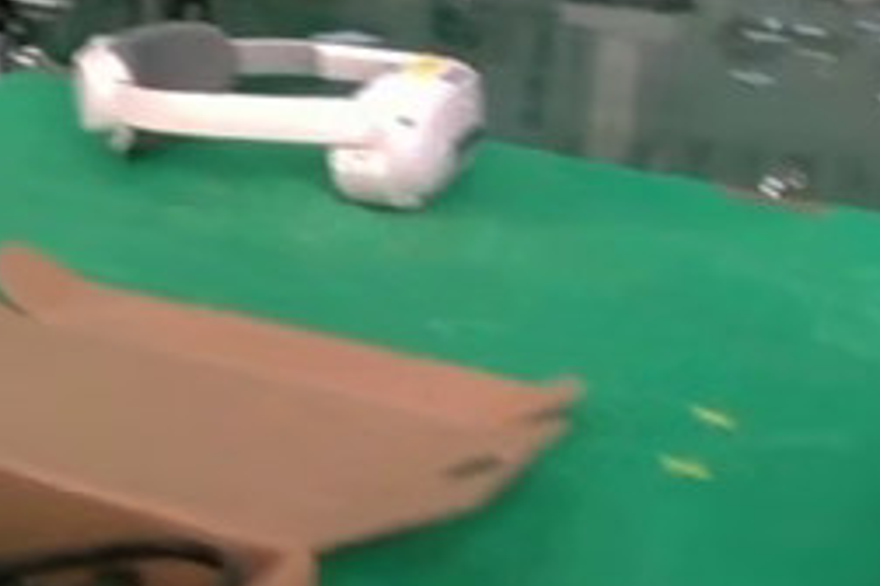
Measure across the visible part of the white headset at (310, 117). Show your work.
Real span: about 24.4 cm
Opposite edges: (78, 84), (472, 140)
Span in pixels = sqrt((472 - 78)^2 + (140 - 84)^2) = 398 px
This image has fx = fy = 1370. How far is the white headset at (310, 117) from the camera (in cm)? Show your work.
Depth = focal length * real span / span in pixels = 1370 * 24.4 / 398 = 84.0 cm
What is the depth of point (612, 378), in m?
0.632
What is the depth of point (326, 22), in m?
4.848
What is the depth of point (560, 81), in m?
4.295
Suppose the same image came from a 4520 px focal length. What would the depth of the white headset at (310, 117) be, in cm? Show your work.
Depth = focal length * real span / span in pixels = 4520 * 24.4 / 398 = 277.1 cm
